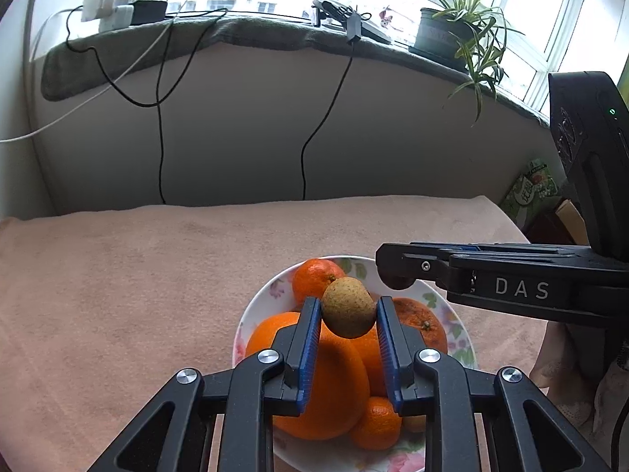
Of the white floral bowl and the pink cloth, which has the smaller depth?
A: the pink cloth
B: the white floral bowl
B
How far do you reckon the white floral bowl at (335, 461) is from the pink cloth at (135, 294)?
A: 19.8 cm
B: 36.1 cm
A
I'm wondering whether the brown fruit at (348, 304) is less wide than 1.2 cm.
A: No
B: Yes
A
